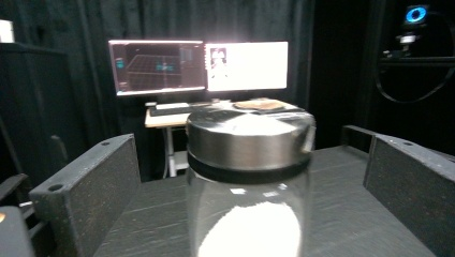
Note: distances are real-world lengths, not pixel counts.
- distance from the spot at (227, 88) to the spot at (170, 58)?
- ~0.53 m
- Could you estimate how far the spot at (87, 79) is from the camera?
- ~1.87 m
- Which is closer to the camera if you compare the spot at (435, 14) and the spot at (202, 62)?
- the spot at (435, 14)
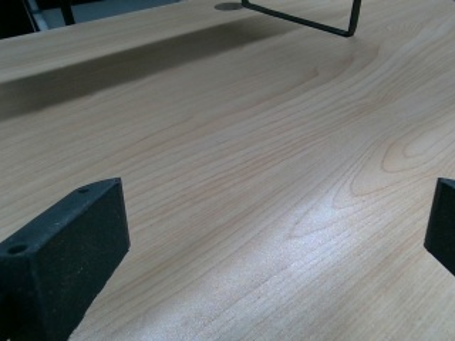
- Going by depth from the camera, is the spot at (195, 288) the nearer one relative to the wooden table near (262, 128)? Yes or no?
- yes
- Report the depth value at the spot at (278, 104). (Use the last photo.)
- ~0.36 m
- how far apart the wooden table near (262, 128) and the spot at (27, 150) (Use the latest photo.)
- ~0.24 m
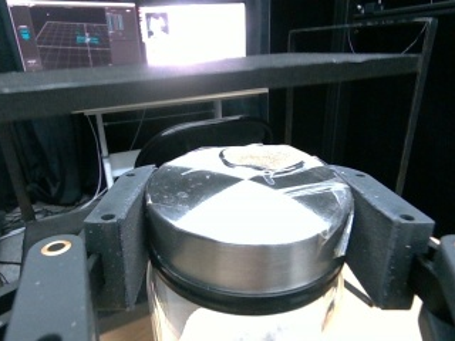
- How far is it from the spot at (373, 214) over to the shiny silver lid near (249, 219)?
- ~0.03 m
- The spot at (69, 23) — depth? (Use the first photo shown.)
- ~1.76 m
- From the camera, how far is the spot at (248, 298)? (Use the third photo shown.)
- ~0.07 m
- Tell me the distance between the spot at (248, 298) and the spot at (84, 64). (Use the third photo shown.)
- ~2.04 m
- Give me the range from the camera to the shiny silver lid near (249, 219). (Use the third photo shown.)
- ~0.07 m
